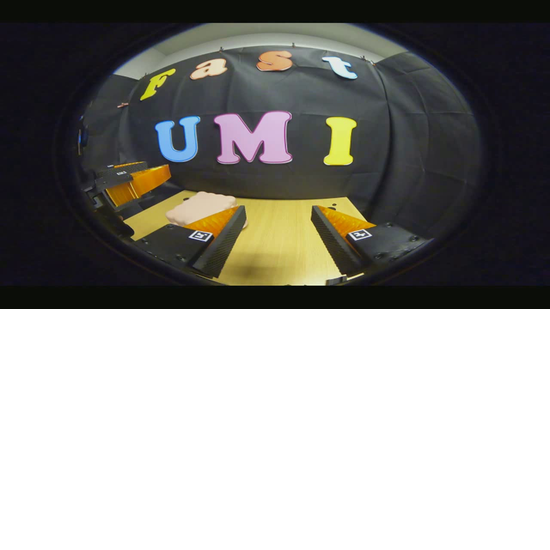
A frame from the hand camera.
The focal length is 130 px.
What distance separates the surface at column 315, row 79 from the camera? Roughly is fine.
0.46 meters
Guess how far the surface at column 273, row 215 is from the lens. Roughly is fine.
0.59 meters
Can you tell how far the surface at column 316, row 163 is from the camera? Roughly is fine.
0.62 meters
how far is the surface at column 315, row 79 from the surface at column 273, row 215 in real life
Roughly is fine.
0.78 meters
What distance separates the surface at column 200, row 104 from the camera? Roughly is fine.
0.51 meters
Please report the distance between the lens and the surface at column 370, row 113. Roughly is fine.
0.51 meters
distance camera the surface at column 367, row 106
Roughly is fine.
0.49 meters
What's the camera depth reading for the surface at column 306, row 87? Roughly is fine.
0.48 meters
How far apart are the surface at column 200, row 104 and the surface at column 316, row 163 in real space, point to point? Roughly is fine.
0.68 meters
